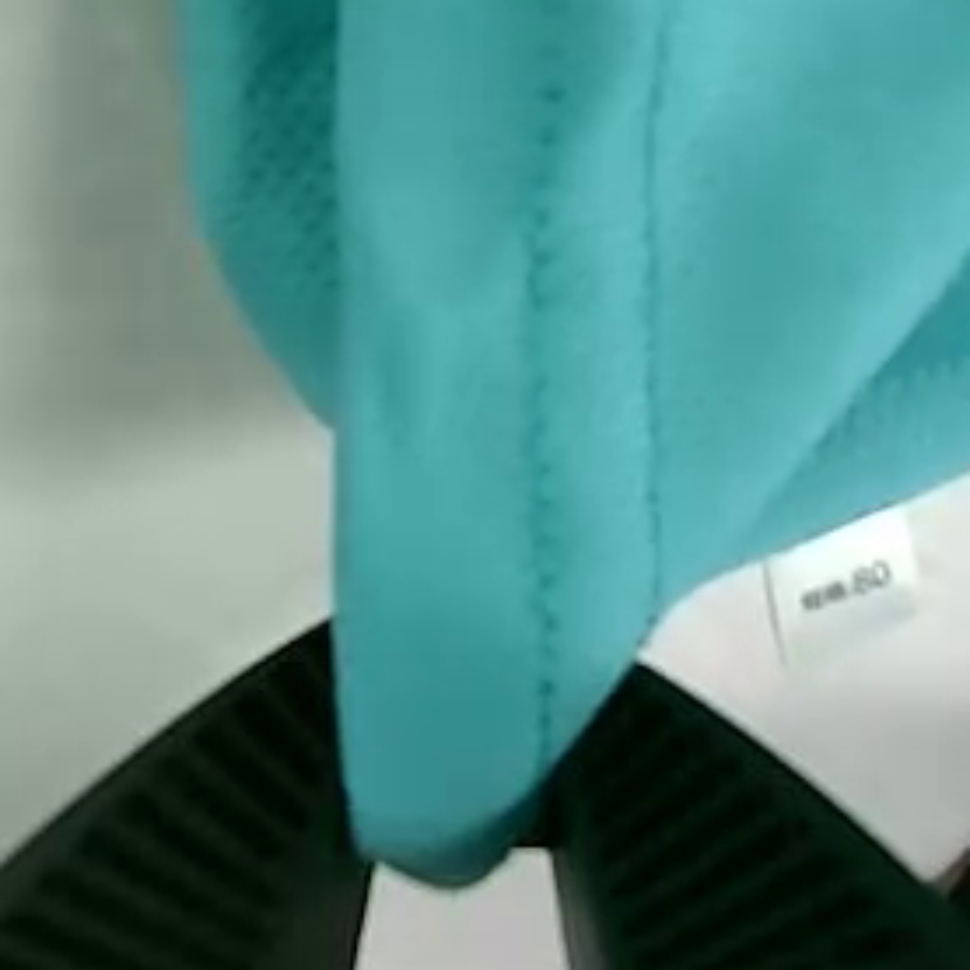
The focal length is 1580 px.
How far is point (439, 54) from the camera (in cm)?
10.1
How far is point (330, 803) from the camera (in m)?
0.110
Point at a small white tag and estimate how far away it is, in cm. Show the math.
Position in the image: (845, 586)
Opposite edges: (774, 617), (916, 556)
Size in pixels = sqrt((916 - 774)^2 + (617 - 556)^2) = 155 px
Actual size ≈ 1.8 cm
Distance = focal length * actual size / size in pixels = 1580 * 1.8 / 155 = 18.3 cm
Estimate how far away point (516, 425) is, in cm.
10.7
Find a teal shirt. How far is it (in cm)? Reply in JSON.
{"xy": [789, 29], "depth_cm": 11.4}
